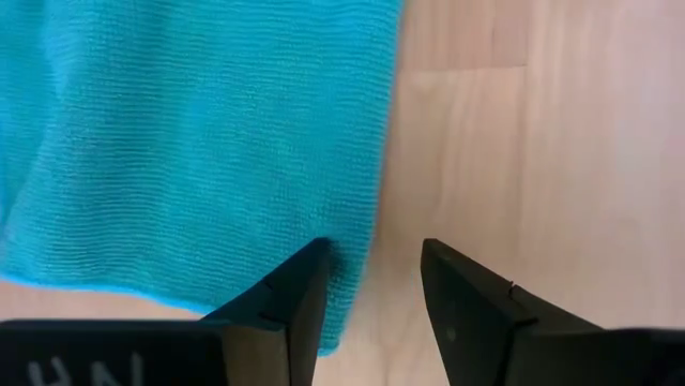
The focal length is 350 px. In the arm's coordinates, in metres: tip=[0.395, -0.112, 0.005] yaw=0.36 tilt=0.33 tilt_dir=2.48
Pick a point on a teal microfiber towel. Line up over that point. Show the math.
Teal microfiber towel: at (194, 110)
Spot straight below the gripper: (379, 251)
Gap right in the image ≈ -0.063 m
Gap up in the image ≈ 0.048 m
Image right, in the arm's axes = (cos(yaw), sin(yaw)) = (cos(0.36), sin(0.36)) = (0.936, 0.352)
Image up, in the arm's axes = (-sin(yaw), cos(yaw)) = (-0.352, 0.936)
Move = gap right × image right + gap up × image up = -0.063 × (0.936, 0.352) + 0.048 × (-0.352, 0.936) = (-0.076, 0.023) m
New position = tip + move = (0.395, -0.112) + (-0.076, 0.023) = (0.319, -0.089) m
Length of the move = √((-0.076)² + 0.023²) = 0.079 m
Lined up before moving (within 0.02 m)? 0.079 ≥ 0.02, so no
